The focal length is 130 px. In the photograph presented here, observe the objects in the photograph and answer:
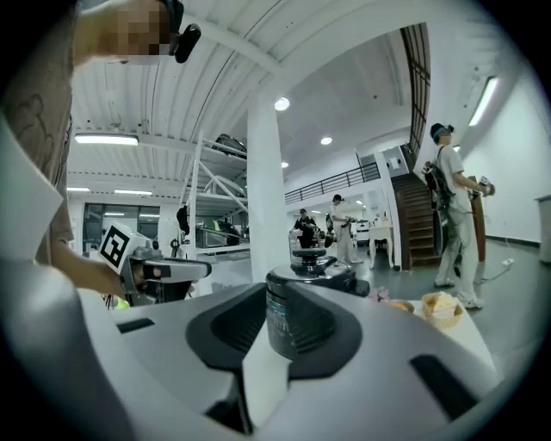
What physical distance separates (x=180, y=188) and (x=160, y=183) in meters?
0.677

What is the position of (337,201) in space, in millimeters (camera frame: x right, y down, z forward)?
(1435, -383, 2837)

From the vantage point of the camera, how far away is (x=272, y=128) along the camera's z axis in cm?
117.9

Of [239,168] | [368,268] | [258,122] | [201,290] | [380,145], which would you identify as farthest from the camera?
[380,145]

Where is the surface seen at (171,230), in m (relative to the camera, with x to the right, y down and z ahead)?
(-4.200, 0.521, 4.430)

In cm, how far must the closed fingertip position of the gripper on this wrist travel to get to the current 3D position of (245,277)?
115.0

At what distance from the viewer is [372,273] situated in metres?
1.830

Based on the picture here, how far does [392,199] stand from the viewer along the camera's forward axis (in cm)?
173.6

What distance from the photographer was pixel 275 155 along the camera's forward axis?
3.759 feet

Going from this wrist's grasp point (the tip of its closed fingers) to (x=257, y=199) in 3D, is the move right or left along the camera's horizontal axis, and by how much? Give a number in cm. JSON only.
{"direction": "left", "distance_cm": 13.1}

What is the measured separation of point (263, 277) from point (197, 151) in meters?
1.117

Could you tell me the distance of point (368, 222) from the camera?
4.547m

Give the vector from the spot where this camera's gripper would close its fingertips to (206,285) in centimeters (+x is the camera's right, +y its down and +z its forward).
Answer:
(-52.0, 46.6, 74.8)

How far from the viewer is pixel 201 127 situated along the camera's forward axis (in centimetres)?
175.4

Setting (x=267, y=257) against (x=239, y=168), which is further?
(x=239, y=168)

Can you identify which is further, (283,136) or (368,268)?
(283,136)

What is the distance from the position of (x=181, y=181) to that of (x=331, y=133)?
663.2cm

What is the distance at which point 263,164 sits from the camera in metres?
1.040

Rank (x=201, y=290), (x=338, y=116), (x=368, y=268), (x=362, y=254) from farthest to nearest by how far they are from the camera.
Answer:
(x=338, y=116), (x=362, y=254), (x=368, y=268), (x=201, y=290)

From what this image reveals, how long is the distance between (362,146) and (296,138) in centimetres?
364.2

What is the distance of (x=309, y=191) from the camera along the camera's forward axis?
23.987ft

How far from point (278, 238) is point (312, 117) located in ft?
18.749

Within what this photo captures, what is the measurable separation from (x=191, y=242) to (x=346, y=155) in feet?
24.952

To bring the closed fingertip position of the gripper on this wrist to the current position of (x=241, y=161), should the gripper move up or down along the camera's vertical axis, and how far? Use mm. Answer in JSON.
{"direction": "up", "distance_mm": 624}

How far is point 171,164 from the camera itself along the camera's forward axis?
8.410ft

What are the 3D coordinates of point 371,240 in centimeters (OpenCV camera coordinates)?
(178.1, 43.0, 206.4)

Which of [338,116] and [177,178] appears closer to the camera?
[177,178]
